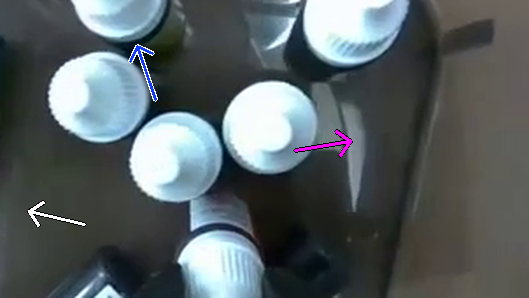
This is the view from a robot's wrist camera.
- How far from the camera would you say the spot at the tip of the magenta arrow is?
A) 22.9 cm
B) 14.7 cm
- B
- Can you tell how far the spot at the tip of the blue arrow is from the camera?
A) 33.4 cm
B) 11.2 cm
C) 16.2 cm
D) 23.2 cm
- B
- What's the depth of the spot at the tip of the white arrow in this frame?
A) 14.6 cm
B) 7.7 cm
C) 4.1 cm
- A
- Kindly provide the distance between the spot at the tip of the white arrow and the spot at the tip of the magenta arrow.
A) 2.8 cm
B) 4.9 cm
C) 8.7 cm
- C
